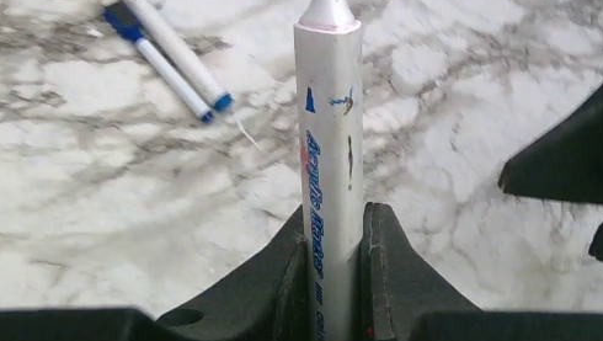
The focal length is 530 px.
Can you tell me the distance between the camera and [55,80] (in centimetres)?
34.7

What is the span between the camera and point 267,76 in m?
0.406

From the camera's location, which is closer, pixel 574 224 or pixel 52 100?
pixel 52 100

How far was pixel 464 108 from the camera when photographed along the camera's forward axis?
0.469 meters

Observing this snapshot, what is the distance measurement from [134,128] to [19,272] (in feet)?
0.344

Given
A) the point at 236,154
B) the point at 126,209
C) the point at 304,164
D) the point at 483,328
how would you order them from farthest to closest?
the point at 236,154
the point at 126,209
the point at 304,164
the point at 483,328

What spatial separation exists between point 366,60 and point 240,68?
0.113 meters

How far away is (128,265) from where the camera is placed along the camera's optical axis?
31.5cm

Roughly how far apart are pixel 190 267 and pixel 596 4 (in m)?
0.616

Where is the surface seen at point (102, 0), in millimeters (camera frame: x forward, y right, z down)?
(383, -136, -118)

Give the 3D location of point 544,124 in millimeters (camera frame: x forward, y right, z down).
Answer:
(500, 240, -45)

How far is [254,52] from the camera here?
412 millimetres

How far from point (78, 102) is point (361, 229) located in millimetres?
282

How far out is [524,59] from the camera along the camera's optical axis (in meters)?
0.535

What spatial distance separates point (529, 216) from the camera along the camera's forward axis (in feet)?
1.445

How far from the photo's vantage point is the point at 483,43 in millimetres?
520

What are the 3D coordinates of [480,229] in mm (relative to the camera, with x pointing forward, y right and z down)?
(415, 144, 47)

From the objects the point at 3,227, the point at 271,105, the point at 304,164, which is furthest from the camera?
the point at 271,105

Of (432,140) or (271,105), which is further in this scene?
(432,140)

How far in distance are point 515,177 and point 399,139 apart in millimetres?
218

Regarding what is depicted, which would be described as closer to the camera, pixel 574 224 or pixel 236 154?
pixel 236 154

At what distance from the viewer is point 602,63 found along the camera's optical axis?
0.590 meters

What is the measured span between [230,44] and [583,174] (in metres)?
0.274
